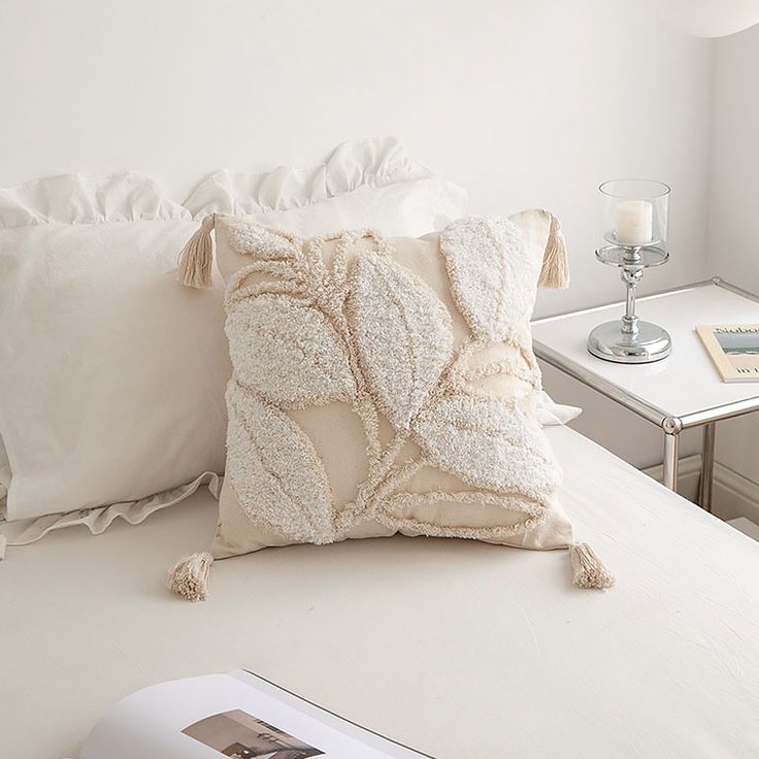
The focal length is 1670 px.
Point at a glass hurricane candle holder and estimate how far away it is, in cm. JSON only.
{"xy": [633, 258], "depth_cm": 253.3}
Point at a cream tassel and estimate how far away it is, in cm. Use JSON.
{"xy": [197, 257], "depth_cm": 226.2}
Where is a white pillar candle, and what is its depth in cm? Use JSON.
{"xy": [634, 222], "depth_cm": 250.3}
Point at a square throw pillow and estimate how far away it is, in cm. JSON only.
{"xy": [384, 387], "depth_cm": 212.4}
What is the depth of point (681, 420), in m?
2.38
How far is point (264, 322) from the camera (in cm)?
216.0
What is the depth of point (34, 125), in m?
2.33
